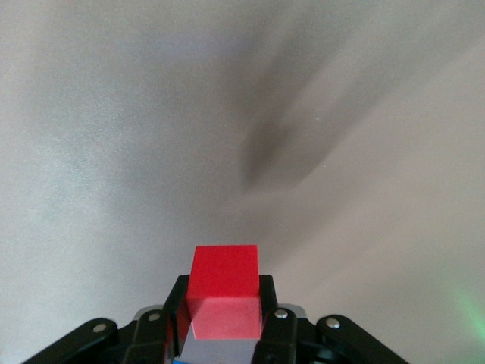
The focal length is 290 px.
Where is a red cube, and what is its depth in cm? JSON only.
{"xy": [225, 282], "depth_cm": 14.4}
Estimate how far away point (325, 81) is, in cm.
16.7
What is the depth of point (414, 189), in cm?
22.3
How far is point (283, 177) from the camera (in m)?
0.207
